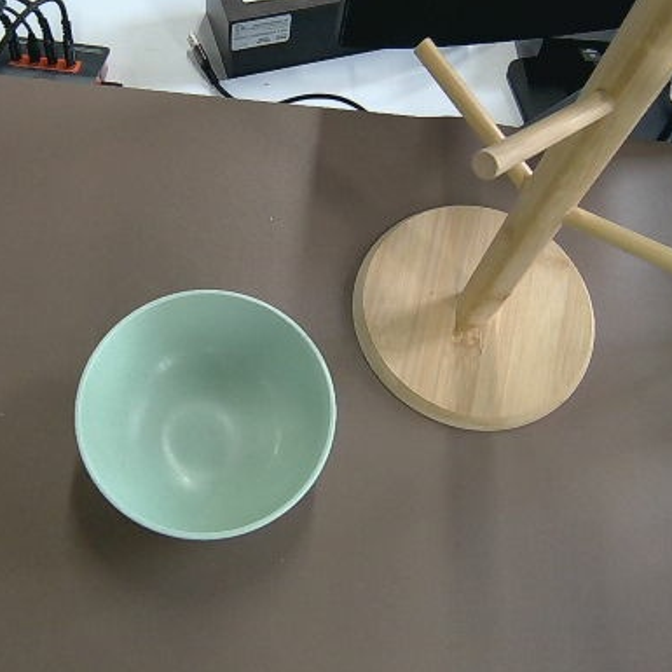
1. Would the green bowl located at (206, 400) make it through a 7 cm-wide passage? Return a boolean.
false
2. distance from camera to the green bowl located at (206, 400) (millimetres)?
462
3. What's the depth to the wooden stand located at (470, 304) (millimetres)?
473
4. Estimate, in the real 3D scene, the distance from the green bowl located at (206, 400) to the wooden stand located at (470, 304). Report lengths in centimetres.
16.3
